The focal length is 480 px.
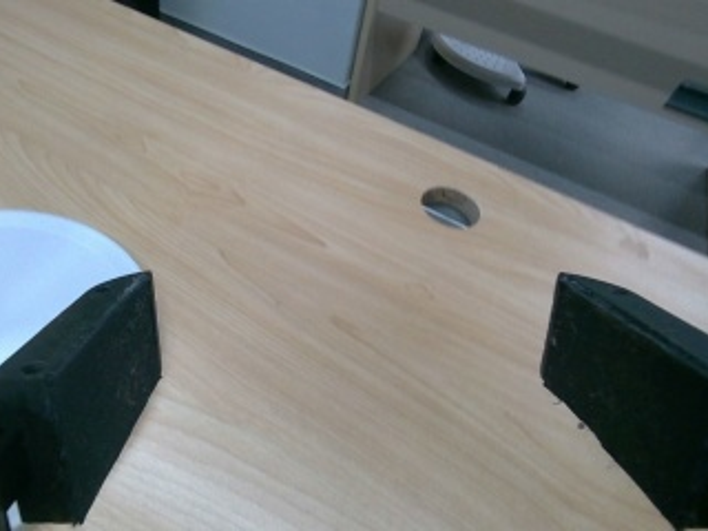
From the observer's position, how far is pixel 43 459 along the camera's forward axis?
0.061m

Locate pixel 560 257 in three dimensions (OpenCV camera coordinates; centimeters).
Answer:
(16.2, -0.6, 39.6)

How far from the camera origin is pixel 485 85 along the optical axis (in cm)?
186.6

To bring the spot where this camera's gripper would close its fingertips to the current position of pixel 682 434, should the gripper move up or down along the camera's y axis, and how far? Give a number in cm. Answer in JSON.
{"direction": "down", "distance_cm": 1.7}

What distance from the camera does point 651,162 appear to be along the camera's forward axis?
5.626 feet

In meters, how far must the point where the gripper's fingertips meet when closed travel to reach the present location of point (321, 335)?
0.193

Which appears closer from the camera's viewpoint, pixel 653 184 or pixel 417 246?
pixel 417 246

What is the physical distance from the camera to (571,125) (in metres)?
1.783

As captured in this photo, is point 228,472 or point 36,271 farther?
point 36,271

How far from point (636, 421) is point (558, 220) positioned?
37.7cm

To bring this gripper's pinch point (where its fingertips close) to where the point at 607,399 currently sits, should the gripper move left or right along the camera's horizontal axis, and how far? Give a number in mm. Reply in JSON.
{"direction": "right", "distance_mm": 44}

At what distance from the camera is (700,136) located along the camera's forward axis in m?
1.912

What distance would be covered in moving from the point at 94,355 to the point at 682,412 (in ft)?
0.276

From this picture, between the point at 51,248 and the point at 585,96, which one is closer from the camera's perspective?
the point at 51,248

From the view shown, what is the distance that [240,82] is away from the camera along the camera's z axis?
18.63 inches

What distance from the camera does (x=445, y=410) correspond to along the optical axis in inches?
11.26

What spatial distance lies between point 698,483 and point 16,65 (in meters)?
0.553

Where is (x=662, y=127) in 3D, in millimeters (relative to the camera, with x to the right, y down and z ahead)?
(1146, -518, 1902)

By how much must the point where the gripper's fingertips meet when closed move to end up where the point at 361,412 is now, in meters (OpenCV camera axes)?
(0.006, 0.077, 0.161)

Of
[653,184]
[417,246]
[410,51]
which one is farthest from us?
[410,51]

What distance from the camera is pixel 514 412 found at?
29.5cm

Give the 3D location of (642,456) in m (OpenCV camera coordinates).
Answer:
(0.044, 0.029, 0.077)

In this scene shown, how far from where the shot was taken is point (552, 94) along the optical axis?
192.1 centimetres

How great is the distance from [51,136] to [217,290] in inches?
8.28

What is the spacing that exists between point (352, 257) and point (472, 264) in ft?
0.301

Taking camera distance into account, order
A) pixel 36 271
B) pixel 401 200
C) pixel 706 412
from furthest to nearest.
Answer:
pixel 401 200 > pixel 36 271 > pixel 706 412

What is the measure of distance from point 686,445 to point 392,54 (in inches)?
70.82
